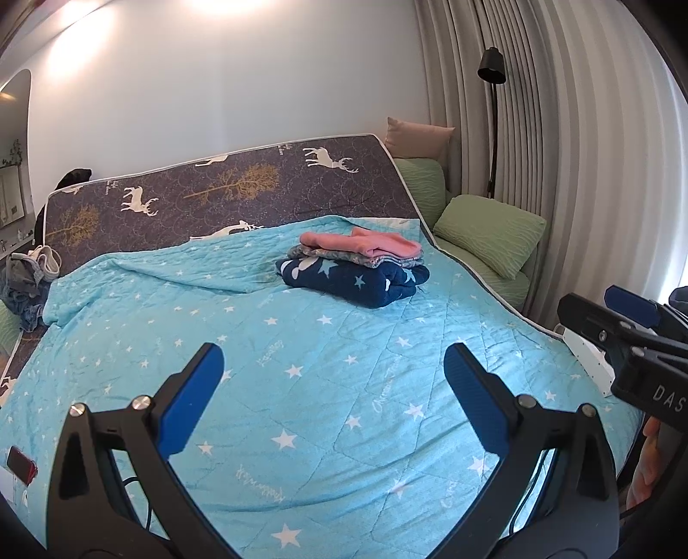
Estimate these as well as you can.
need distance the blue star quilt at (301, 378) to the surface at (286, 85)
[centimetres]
Approx. 141.4 cm
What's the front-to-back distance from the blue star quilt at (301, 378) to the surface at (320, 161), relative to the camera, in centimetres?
Approx. 82.1 cm
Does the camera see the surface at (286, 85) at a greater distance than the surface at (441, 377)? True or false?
True
